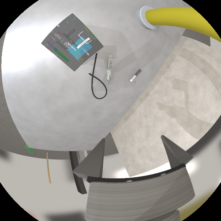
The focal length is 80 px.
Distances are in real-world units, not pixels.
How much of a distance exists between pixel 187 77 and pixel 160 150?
568 mm

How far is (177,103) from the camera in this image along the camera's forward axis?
1.411 feet

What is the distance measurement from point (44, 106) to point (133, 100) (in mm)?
382

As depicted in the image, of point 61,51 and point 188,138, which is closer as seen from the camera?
point 61,51

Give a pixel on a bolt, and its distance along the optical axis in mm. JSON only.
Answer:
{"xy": [135, 76], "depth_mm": 264}

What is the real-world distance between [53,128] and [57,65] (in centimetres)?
30.0

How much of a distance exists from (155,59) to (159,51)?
4.2cm

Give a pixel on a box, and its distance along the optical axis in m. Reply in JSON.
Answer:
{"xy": [72, 42], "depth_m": 0.086}

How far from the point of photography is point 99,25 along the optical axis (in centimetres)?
12.6

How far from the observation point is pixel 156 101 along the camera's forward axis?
570mm

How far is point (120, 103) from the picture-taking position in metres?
0.363

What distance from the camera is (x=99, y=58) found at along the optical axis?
19.8 cm

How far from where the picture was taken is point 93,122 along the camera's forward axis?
0.394m

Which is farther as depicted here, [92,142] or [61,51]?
[92,142]

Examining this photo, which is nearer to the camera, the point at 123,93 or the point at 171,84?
the point at 123,93

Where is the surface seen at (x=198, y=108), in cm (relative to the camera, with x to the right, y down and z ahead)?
(54.8, -1.6, 29.6)

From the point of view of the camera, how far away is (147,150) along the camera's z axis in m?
0.564

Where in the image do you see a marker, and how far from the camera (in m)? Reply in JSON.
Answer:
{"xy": [109, 67], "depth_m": 0.215}

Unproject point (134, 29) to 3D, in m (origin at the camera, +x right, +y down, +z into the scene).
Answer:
(0.072, -0.240, 0.148)

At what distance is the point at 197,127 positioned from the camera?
0.954 feet
